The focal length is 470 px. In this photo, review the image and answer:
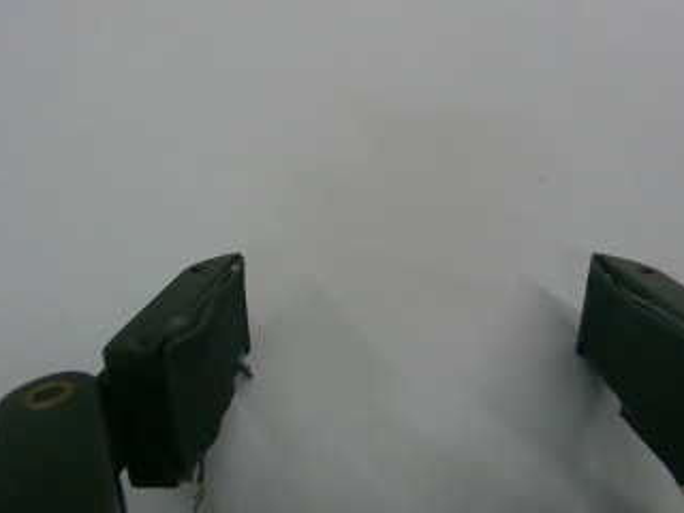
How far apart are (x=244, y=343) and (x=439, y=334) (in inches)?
1.69

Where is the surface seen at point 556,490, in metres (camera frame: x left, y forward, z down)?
(-0.042, 0.087, 0.046)

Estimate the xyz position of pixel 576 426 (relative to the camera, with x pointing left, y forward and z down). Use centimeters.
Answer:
(-4.9, 9.2, 3.5)

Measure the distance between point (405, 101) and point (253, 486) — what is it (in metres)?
0.110

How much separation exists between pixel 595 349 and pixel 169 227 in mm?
103

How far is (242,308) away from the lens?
91mm

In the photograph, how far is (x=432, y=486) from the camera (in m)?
0.089

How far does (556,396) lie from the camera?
9.5cm

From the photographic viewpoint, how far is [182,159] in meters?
0.135

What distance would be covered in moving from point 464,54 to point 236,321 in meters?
0.117

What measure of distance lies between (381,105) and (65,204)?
93 mm

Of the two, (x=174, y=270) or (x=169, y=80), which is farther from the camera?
(x=169, y=80)

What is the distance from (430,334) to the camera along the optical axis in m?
0.104

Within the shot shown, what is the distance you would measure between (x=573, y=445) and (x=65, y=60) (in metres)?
0.186

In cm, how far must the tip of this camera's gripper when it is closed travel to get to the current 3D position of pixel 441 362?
1.9

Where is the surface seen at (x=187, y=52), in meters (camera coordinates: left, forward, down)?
(0.051, 0.157, -0.068)

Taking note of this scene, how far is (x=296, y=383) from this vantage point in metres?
0.102

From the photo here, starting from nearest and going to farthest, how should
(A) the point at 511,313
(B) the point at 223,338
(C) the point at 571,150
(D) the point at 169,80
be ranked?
(B) the point at 223,338 → (A) the point at 511,313 → (C) the point at 571,150 → (D) the point at 169,80

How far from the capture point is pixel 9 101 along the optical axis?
0.152 metres

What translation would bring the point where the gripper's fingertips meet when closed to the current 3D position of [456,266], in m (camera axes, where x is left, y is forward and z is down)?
(-0.011, 0.000, -0.006)

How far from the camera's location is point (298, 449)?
95 mm

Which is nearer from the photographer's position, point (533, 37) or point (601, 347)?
point (601, 347)

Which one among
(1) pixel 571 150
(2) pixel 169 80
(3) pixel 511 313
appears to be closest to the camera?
(3) pixel 511 313

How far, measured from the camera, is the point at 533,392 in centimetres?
9.6

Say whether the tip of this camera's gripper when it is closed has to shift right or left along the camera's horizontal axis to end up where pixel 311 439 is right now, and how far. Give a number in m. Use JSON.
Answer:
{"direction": "left", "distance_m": 0.023}

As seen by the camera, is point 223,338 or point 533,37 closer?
point 223,338

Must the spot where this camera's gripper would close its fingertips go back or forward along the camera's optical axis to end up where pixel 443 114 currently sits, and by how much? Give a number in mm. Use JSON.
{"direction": "forward", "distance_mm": 25}
